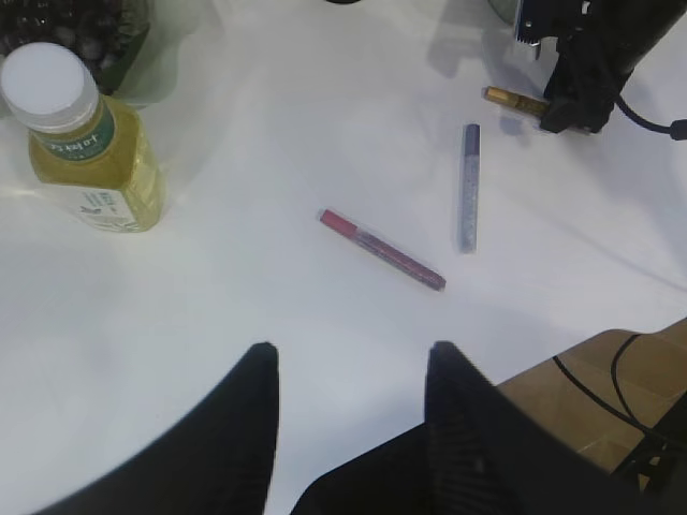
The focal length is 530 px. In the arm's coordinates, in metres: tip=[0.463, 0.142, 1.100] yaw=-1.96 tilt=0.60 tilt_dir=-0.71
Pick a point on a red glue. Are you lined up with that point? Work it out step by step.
Red glue: pixel (381, 250)
Spot straight below the gripper: (263, 354)
Offset right in the picture ~ 0.102 m
Offset up in the picture ~ 0.093 m
Picture right, in the arm's axes = (cos(yaw), sin(yaw)) = (cos(-1.96), sin(-1.96)) = (-0.379, -0.925)
Picture up, in the arm's axes = (-sin(yaw), cos(yaw)) = (0.925, -0.379)
Move = offset right * picture right + offset up * picture up = 0.102 * (-0.379, -0.925) + 0.093 * (0.925, -0.379) = (0.047, -0.130) m
Goal = tip + move = (0.463, 0.142) + (0.047, -0.130) = (0.510, 0.012) m
Length of the move = sqrt(0.047**2 + (-0.130)**2) = 0.138 m
Lined up (within 0.02 m)? 0.138 >= 0.02, so no
